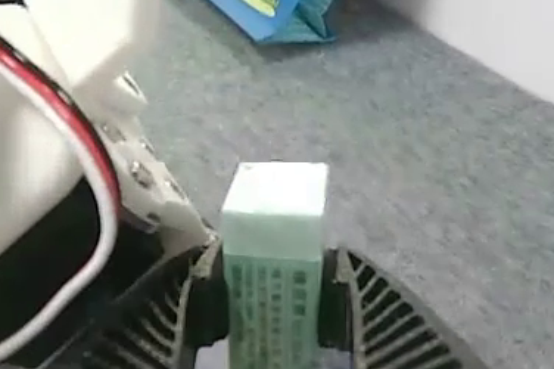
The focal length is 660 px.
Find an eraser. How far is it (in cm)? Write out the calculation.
Location: (273, 346)
Endpoints: (229, 313), (316, 317)
Size in pixels = √((316 − 229)² + (317 − 313)²) = 87 px
Real size ≈ 1.6 cm
Depth = focal length × real size / size in pixels = 660 × 1.6 / 87 = 12.1 cm
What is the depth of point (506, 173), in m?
0.467
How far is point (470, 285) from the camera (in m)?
0.385
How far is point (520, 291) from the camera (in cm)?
38.5
